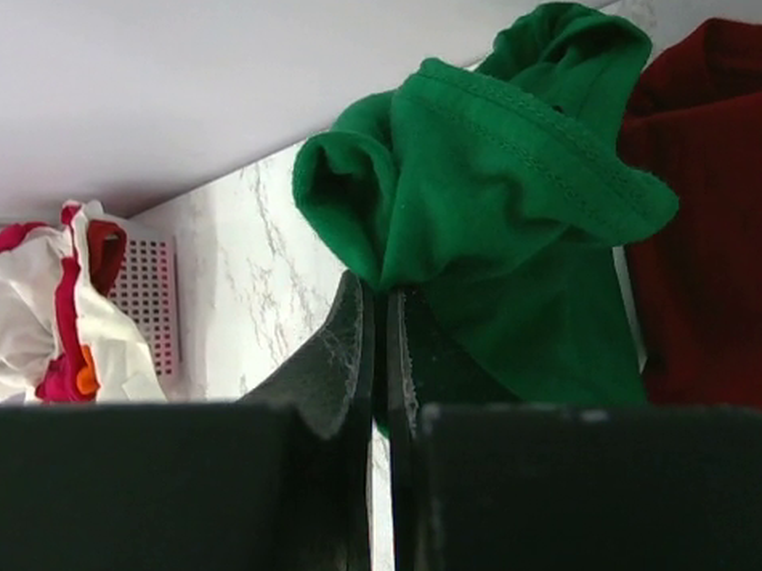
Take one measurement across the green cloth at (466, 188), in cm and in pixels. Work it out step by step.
Physical size ~ 7.8 cm
Edge pixels: (297, 160), (664, 221)
Apparent size = sqrt((664 - 297)**2 + (221 - 160)**2) = 372 px
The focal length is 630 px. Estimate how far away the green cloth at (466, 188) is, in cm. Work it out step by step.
Depth = focal length * physical size / apparent size = 630 * 7.8 / 372 = 13.2 cm
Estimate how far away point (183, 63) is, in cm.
38.9
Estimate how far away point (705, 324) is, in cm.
27.7
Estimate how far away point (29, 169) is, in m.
0.621
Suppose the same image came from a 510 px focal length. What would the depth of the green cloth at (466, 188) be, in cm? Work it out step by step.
Depth = focal length * physical size / apparent size = 510 * 7.8 / 372 = 10.7 cm
